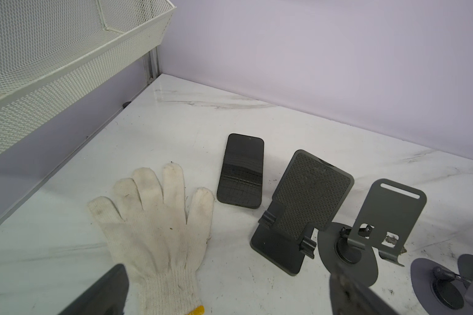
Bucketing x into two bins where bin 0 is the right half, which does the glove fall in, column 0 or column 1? Column 1.
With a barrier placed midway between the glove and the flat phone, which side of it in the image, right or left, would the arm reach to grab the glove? Left.
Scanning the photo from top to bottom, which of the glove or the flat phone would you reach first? The flat phone.
